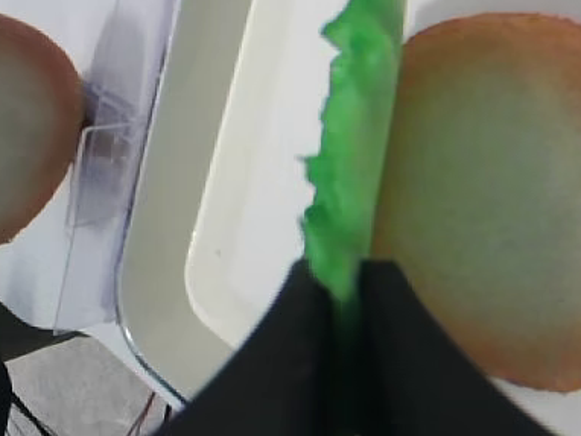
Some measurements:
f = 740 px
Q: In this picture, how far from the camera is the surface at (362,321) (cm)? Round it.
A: Around 10 centimeters
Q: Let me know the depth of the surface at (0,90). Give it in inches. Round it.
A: Around 10 inches
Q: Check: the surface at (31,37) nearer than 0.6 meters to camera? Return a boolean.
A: True
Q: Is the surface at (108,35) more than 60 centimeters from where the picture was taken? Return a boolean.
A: False
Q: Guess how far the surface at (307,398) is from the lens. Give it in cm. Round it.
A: Around 8 centimeters
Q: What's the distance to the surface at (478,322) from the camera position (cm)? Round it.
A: Around 19 centimeters
